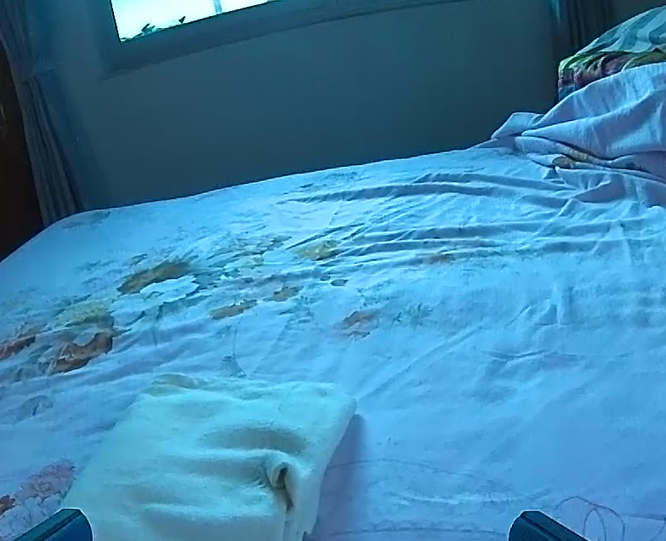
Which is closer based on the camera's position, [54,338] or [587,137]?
[54,338]

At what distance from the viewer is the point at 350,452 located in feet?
1.534

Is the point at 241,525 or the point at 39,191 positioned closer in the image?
the point at 241,525

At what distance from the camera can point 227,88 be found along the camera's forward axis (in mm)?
2139

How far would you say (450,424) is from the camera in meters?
0.480

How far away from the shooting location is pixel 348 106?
210.9 centimetres

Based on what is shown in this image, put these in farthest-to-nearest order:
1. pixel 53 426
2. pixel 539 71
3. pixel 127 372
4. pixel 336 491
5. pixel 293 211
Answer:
1. pixel 539 71
2. pixel 293 211
3. pixel 127 372
4. pixel 53 426
5. pixel 336 491

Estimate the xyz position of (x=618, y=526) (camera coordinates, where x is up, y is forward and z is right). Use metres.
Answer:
(-0.152, 0.343, 0.180)

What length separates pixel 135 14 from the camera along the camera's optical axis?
2260mm

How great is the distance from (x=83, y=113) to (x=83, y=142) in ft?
0.365

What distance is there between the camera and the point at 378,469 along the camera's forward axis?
1.459ft

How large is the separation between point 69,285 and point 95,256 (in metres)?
0.154

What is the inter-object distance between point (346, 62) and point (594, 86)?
1162mm

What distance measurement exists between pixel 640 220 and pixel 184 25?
1.817m

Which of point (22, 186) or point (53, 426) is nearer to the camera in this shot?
point (53, 426)

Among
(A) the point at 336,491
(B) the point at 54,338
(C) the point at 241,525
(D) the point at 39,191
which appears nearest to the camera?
(C) the point at 241,525

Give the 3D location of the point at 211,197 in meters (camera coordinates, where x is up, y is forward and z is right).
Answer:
(0.175, 1.480, -0.284)

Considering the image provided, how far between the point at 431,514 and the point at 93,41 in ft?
7.346

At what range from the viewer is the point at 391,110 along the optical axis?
2.096 m

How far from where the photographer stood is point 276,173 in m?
2.192

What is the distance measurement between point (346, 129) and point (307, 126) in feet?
0.437

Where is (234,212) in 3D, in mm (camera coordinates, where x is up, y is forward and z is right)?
(120, 1281, -198)

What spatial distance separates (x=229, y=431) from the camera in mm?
479
